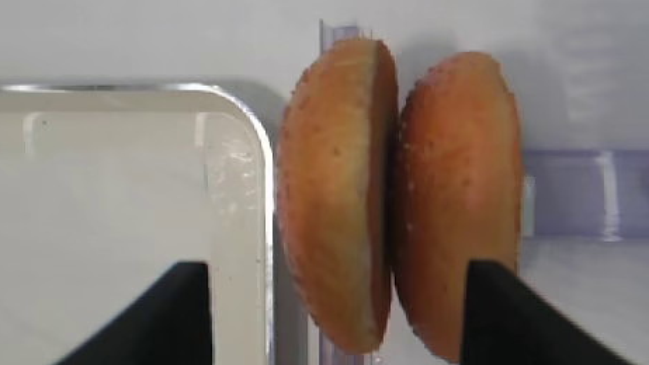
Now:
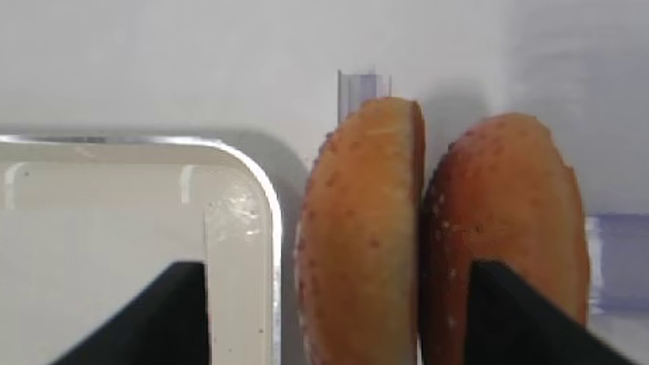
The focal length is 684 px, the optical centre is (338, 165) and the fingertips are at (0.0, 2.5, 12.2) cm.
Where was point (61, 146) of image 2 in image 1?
[73, 94]
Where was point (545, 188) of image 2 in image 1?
[489, 110]
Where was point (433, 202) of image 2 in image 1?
[398, 129]
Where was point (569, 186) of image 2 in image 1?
[510, 107]
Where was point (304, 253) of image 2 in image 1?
[281, 168]
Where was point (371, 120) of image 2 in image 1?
[339, 54]
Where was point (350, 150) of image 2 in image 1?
[319, 79]
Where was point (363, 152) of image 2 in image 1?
[330, 80]
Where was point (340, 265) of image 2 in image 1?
[309, 173]
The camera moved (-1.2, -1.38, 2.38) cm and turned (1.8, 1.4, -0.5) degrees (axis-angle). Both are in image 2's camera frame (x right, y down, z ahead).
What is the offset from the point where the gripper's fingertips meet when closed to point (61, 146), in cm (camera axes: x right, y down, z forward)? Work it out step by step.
Same point in image 1: (73, 94)
Lens distortion: small
Corrected for the turn = (73, 94) rotated by (-1.8, -1.4, 0.5) degrees = (55, 113)
Shift in y = 113 − 146 = -33 px
Pixels from centre = 113 − 165 = -52 px
Depth = (focal length × move down − pixels from centre × move ahead) ÷ shift = (684 × (-1.38) − (-52) × 2.38) ÷ (-33) = (-943.92 − (-123.76)) ÷ (-33) = -820.16 ÷ (-33) = 24.9 cm
Right of the camera = (x − centre x) × depth ÷ focal length = (61 − 338) × 24.9 ÷ 684 = -10.1 cm
Down from the camera = (y − centre y) × depth ÷ focal length = (146 − 165) × 24.9 ÷ 684 = -0.7 cm
Offset = (right, down, depth) − fingertips = (-10.1, -0.7, 24.9) − (0.0, 2.5, 12.2) = (-10.1, -3.2, 12.7) cm
Between the fingers? no
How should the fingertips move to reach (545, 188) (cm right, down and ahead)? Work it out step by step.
Same point in image 1: (489, 110)
Lens distortion: small
Corrected for the turn = (489, 110) rotated by (-1.8, -1.4, 0.5) degrees = (472, 133)
Shift in x = 472 − 545 = -73 px
Pixels from centre = 472 − 338 = 134 px
Depth = (focal length × move right − pixels from centre × move ahead) ÷ shift = (684 × (-1.2) − 134 × 2.38) ÷ (-73) = (-820.8 − 318.92) ÷ (-73) = -1139.72 ÷ (-73) = 15.6 cm
Right of the camera = (x − centre x) × depth ÷ focal length = (545 − 338) × 15.6 ÷ 684 = 4.7 cm
Down from the camera = (y − centre y) × depth ÷ focal length = (188 − 165) × 15.6 ÷ 684 = 0.5 cm
Offset = (right, down, depth) − fingertips = (4.7, 0.5, 15.6) − (0.0, 2.5, 12.2) = (4.7, -2.0, 3.4) cm
Between the fingers? no
